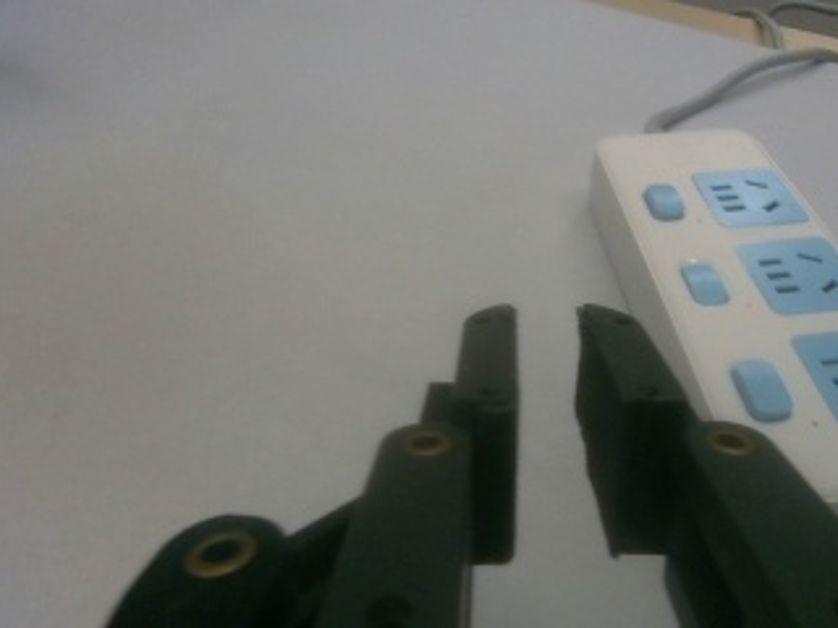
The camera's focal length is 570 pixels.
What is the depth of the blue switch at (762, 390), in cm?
15.8
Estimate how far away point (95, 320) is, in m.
0.207
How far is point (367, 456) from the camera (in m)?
0.173
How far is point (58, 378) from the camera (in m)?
0.190
